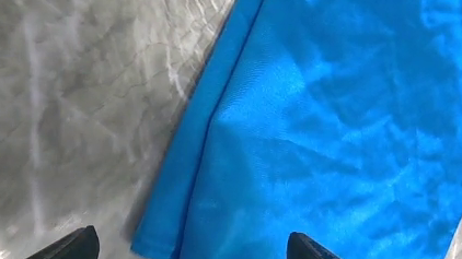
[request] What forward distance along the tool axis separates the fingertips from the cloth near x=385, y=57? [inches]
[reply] Around 5.2 in.
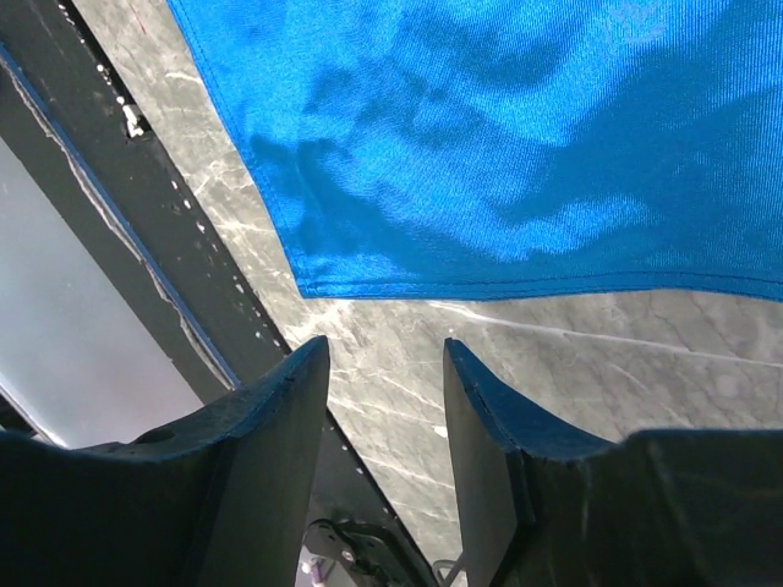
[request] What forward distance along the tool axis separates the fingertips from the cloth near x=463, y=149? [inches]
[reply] Around 2.5 in.
